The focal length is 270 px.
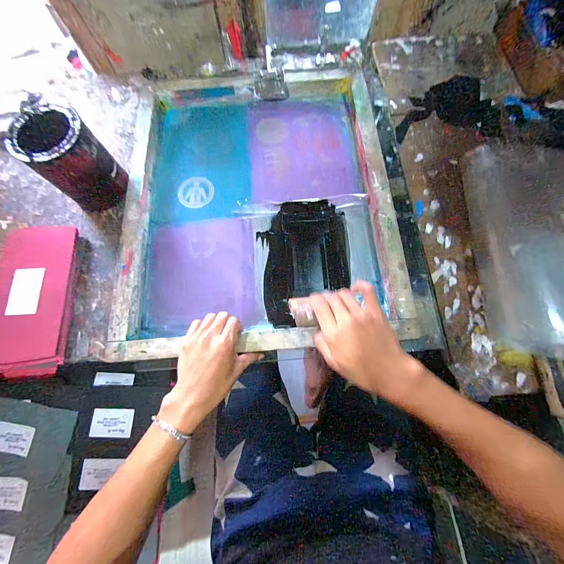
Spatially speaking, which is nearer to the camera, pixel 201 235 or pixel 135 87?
pixel 201 235

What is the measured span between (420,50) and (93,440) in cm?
109.3

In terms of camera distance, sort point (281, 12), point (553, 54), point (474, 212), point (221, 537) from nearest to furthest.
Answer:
1. point (221, 537)
2. point (474, 212)
3. point (553, 54)
4. point (281, 12)

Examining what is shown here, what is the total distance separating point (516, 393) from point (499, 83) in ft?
2.06

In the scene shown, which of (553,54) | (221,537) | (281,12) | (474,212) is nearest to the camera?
(221,537)

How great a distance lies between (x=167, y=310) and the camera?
0.44 meters

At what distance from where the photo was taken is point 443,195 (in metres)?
0.51

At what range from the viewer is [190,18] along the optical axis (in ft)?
1.91

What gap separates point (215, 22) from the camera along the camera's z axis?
1.947ft

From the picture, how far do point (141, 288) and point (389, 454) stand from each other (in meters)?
0.48

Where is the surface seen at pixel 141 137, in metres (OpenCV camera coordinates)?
(-0.268, -0.276, 0.507)

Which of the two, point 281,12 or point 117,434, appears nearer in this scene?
point 117,434

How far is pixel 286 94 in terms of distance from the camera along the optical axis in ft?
1.84

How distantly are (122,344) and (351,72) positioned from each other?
2.146ft

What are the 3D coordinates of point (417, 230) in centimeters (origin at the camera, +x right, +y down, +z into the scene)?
(25.4, -9.7, 49.7)

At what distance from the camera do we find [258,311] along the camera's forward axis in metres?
0.44

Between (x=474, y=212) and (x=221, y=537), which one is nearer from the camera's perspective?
(x=221, y=537)

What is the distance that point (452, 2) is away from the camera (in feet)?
1.96

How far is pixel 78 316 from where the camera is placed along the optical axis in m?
0.46

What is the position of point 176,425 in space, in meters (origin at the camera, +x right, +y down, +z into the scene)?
(-0.121, 0.163, 0.302)

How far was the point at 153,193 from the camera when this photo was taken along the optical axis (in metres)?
0.50

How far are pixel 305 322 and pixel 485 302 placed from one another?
1.069 ft

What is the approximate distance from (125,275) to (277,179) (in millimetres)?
318
